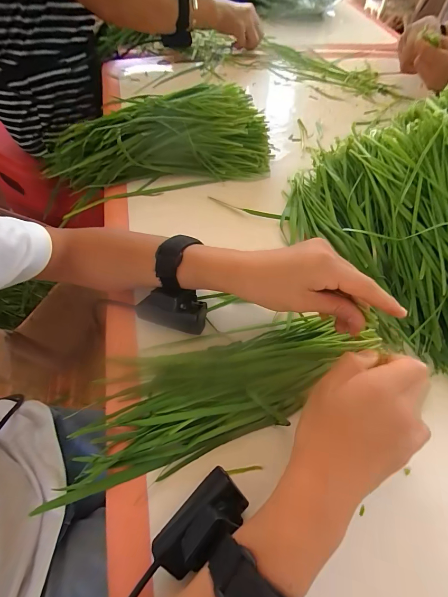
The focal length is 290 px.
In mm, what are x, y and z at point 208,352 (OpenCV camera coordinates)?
(-16, 56, 303)

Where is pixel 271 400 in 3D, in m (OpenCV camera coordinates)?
(0.043, 0.093, 0.267)

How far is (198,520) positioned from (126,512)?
72 mm

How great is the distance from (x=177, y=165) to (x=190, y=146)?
0.112ft

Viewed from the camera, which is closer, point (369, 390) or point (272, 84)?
point (369, 390)

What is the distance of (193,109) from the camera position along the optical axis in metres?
0.426

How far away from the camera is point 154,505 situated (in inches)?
9.26

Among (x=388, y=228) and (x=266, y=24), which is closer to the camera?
(x=388, y=228)

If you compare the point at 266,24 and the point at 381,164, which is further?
the point at 266,24

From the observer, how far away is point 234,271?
262 millimetres

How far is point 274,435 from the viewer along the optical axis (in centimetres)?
26.7

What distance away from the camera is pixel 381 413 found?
0.196 meters

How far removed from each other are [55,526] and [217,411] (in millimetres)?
239

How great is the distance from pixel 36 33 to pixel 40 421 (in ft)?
2.604

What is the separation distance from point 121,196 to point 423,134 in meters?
0.400

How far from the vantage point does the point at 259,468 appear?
0.832 feet

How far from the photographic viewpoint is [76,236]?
1.024 ft

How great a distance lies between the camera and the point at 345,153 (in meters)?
0.406

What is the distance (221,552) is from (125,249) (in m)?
0.261

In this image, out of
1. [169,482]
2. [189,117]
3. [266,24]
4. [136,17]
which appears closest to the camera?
[169,482]

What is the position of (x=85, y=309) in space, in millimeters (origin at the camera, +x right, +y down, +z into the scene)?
(-397, 33, 843)

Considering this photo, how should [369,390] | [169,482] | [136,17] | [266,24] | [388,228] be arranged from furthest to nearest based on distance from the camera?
[266,24] → [136,17] → [388,228] → [169,482] → [369,390]

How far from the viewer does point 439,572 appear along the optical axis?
222mm
